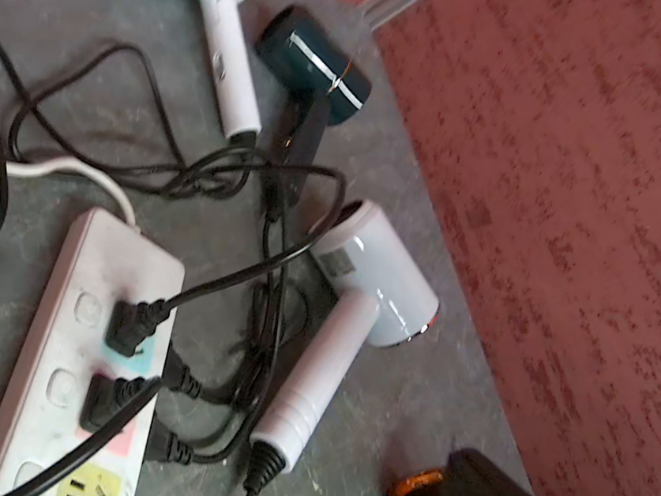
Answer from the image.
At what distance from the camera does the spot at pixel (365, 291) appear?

About 50 centimetres.

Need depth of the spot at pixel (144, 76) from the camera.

About 41 centimetres.

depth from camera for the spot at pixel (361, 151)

About 68 centimetres.

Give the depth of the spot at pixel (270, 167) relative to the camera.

About 48 centimetres.

